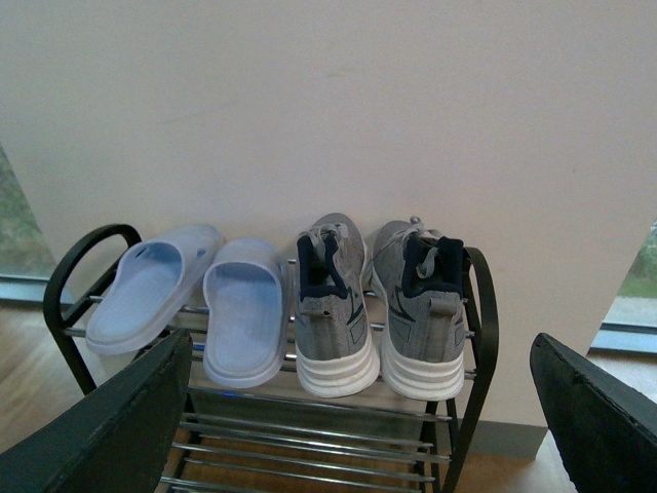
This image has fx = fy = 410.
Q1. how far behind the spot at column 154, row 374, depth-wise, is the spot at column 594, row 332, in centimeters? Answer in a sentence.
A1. Relative to the spot at column 154, row 374, the spot at column 594, row 332 is further back by 53.1 centimeters.

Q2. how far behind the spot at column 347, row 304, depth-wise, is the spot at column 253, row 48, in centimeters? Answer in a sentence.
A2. Relative to the spot at column 347, row 304, the spot at column 253, row 48 is further back by 9.0 centimeters.

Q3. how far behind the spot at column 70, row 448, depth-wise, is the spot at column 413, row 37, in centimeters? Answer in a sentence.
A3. Relative to the spot at column 70, row 448, the spot at column 413, row 37 is further back by 38.5 centimeters.

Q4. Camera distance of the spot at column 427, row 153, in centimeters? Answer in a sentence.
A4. Measured from the camera, the spot at column 427, row 153 is 50.5 centimeters away.

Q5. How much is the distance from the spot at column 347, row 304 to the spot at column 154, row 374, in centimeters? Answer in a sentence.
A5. The Euclidean distance from the spot at column 347, row 304 to the spot at column 154, row 374 measures 30.9 centimeters.

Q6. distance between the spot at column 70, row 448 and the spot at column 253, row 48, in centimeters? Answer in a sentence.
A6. The distance of the spot at column 70, row 448 from the spot at column 253, row 48 is about 49.4 centimeters.

